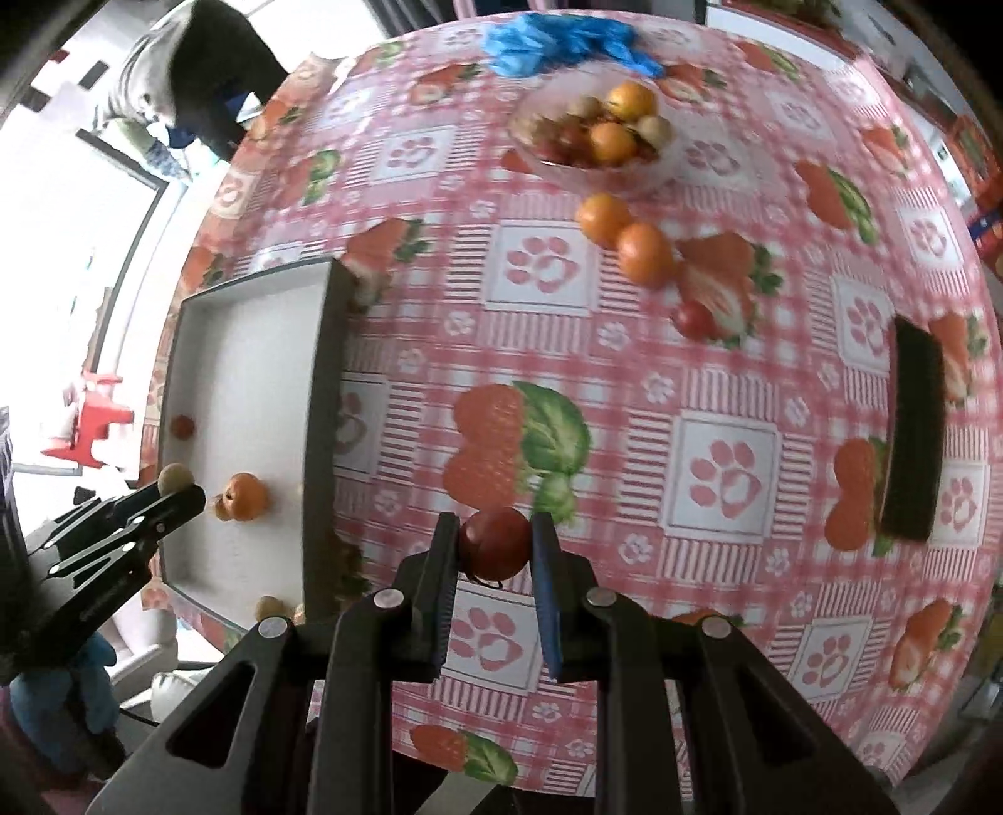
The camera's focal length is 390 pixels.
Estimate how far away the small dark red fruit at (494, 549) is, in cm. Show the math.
Actual size ≈ 2.2 cm
Opposite edges: (494, 509), (494, 582)
Apparent size = 582 - 509 = 73 px
Distance = focal length · actual size / apparent size = 390 · 2.2 / 73 = 11.8 cm
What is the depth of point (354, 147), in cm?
30.7
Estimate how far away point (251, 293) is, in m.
0.296
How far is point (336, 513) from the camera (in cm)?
26.0
